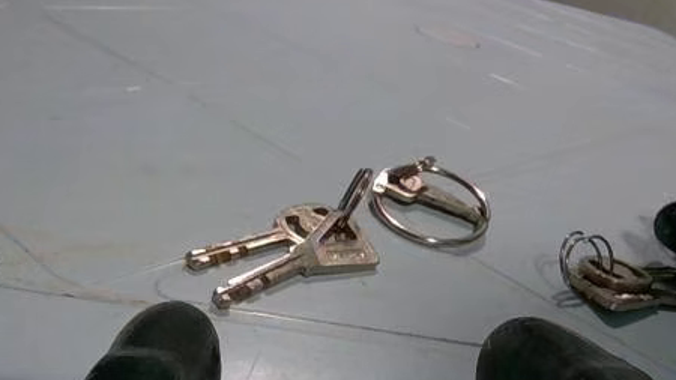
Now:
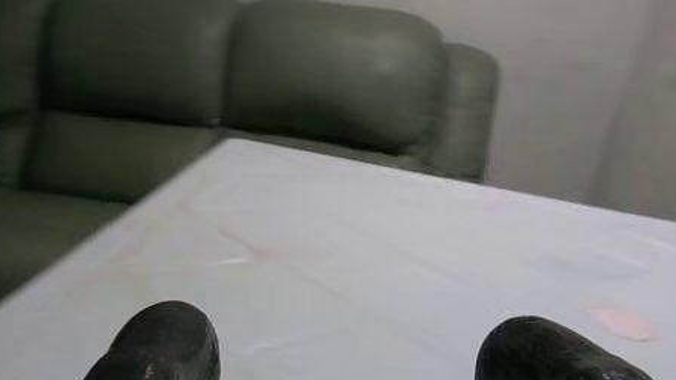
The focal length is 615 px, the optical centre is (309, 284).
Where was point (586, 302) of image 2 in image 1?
[411, 17]
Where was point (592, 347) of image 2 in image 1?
on the gripper
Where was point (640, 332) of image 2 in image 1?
[454, 36]
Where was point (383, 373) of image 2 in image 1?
[185, 21]
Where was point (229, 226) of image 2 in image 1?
out of view
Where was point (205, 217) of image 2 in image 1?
out of view
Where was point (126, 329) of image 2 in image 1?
on the gripper
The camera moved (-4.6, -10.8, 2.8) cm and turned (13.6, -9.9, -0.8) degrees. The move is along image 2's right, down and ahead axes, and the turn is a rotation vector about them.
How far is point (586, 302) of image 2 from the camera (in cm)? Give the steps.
In image 1: (411, 17)
Lens distortion: small
With the camera's turn undone = (411, 17) rotated by (-13.6, 9.9, 0.8) degrees = (516, 172)
Shift in y = 172 - 302 = -130 px
Pixels from centre = 172 - 284 = -112 px
Depth = (focal length · move down - pixels from centre · move ahead) / shift = (615 · (-10.8) - (-112) · 2.8) / (-130) = (-6642 - (-313.6)) / (-130) = -6328.4 / (-130) = 48.7 cm
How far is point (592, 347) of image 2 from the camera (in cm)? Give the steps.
In image 1: it moves with the camera, so can't triangulate
Depth by eye ≈ 8.1 cm
